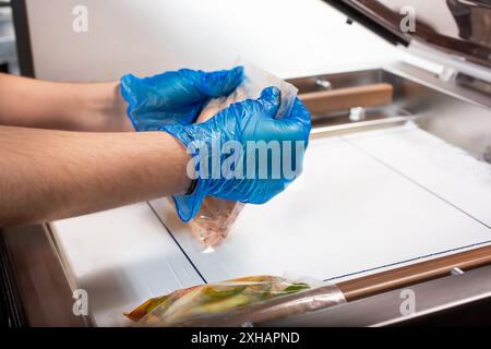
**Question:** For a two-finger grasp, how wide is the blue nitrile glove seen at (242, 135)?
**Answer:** 0.10 meters

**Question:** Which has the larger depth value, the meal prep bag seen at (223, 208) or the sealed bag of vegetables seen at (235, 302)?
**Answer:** the meal prep bag

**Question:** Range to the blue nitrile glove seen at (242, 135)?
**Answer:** 0.84 meters

